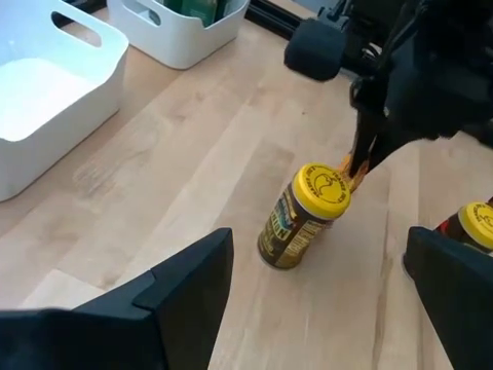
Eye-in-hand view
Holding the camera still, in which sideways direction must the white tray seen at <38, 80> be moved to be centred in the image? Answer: right
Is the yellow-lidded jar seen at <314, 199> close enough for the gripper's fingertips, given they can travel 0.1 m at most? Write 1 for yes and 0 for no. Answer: 0
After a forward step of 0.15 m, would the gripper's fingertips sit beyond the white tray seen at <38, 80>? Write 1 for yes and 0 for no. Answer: 0
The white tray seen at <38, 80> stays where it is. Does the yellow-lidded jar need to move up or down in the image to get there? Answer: up
